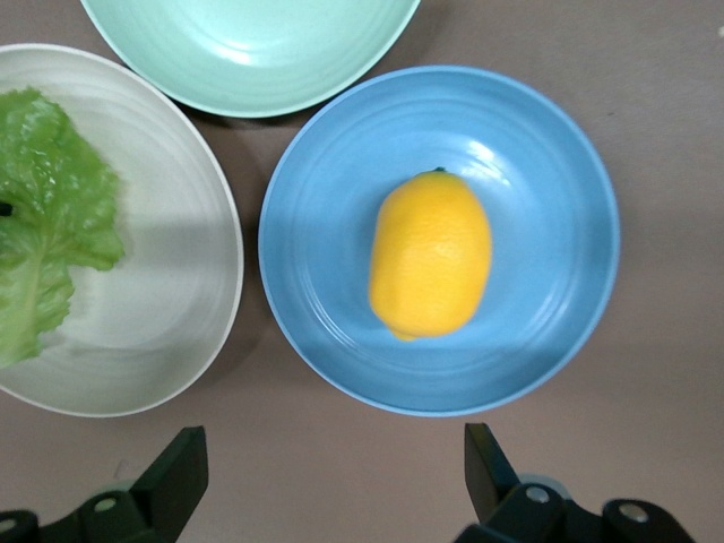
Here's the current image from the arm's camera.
Q: Does the beige plate located at x=170, y=283 appear on the left or right relative to the tool tip?
A: left
Q: How would you describe where the lemon located at x=430, y=255 is, relative to the fingers, on all three gripper axes in cm? Round it.
A: right by 4 centimetres, up by 6 centimetres, forward by 5 centimetres
Q: how far do I still have to push forward to be even with the lettuce located at x=51, y=215
Give it in cm. Round it.
A: roughly 10 centimetres
Q: My fingers vs the blue plate located at x=543, y=170: how far apart, left to right in cm? Round it.
A: right by 11 centimetres
Q: Relative to my fingertips, how far to the side is the lettuce located at x=51, y=215 in cm? Round it.
A: left by 17 centimetres
